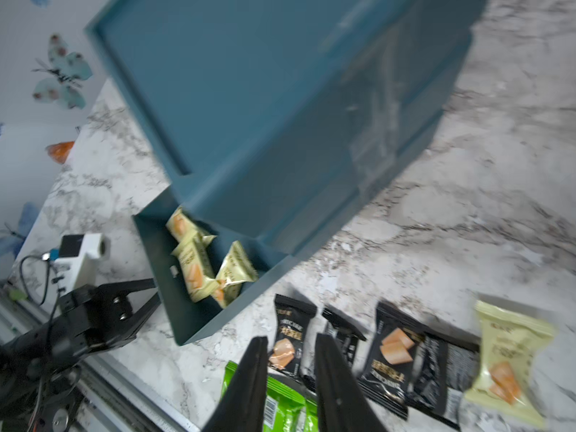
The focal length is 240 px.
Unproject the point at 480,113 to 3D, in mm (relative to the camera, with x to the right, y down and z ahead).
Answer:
(230, -114, 290)

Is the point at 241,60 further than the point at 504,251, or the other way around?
the point at 504,251

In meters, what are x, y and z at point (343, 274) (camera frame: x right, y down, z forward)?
(0.068, 0.066, 0.294)

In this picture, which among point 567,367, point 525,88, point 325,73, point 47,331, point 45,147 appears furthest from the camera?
point 45,147

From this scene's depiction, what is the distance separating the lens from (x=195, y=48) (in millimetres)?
136

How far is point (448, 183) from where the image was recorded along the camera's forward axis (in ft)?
0.928

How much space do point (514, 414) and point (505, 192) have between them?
19.6 cm

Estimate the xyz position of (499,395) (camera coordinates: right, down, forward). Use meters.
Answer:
(0.186, 0.147, 0.214)

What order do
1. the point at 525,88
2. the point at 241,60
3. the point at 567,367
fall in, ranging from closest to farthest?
1. the point at 241,60
2. the point at 567,367
3. the point at 525,88

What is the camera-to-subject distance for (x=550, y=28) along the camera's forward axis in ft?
0.951

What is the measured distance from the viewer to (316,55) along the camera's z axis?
10.4 cm

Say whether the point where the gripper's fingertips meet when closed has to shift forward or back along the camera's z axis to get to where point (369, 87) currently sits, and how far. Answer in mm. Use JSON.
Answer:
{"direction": "forward", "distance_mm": 30}

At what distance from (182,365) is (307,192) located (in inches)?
12.16

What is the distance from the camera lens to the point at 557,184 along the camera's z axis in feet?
0.823

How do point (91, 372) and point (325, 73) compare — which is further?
point (91, 372)

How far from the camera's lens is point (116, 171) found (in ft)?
1.546

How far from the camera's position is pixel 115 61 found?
15.6 centimetres

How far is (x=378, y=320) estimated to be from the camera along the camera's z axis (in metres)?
0.263

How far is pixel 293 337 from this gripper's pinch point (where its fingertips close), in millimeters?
196

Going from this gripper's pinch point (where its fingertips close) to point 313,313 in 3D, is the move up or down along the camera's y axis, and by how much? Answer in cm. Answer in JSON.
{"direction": "down", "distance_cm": 5.8}

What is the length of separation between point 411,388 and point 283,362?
5.12 inches

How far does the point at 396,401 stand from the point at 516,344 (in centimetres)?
11.8

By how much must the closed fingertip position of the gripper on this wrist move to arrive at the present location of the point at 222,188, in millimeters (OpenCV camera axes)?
(-28, -62, 11)

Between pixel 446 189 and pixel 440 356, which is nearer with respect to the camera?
pixel 440 356

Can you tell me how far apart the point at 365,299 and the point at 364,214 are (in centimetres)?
9.5

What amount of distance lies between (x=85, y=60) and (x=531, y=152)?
88.4 cm

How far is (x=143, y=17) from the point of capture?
0.160m
